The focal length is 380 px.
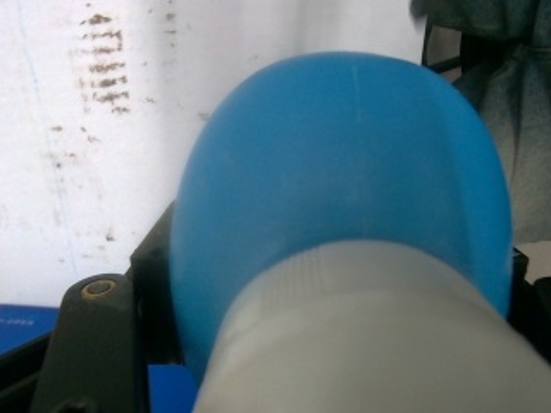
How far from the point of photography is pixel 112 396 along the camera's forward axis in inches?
2.32

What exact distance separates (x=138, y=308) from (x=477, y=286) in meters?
0.075

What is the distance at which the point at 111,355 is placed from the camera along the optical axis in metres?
0.067

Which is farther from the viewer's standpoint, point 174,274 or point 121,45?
point 121,45

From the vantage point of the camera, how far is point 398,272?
0.209 feet

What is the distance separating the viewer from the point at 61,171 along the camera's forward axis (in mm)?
320

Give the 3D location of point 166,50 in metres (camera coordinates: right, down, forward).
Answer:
(-0.082, -0.117, 0.280)

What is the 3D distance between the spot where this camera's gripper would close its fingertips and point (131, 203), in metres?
0.251

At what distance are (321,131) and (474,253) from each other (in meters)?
0.042

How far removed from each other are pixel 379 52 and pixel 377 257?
242 millimetres

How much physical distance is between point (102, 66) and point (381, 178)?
27.9 cm

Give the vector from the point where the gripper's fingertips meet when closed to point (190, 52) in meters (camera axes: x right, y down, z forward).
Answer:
(-0.073, -0.123, 0.165)

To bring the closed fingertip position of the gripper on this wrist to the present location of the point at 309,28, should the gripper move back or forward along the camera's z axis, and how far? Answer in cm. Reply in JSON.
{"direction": "forward", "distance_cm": 15.4}

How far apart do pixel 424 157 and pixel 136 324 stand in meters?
0.070

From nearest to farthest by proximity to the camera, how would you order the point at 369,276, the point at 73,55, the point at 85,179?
the point at 369,276, the point at 73,55, the point at 85,179

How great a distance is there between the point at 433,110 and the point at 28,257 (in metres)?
0.387

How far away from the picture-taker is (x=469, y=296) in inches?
2.43

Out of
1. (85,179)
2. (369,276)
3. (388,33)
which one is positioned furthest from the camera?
(85,179)

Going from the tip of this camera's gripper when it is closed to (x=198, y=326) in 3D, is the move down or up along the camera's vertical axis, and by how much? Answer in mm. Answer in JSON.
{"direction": "down", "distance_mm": 20}

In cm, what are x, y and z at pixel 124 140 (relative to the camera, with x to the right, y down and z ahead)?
(-12.4, -5.4, 30.6)

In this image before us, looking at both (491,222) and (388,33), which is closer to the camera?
(491,222)

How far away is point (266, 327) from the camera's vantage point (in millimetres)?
58

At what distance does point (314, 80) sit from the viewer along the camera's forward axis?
0.284ft

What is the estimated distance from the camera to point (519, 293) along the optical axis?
89 mm

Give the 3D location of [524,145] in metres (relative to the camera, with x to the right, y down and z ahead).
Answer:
(0.264, -0.065, 0.395)

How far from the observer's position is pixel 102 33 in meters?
0.279

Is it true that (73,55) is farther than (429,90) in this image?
Yes
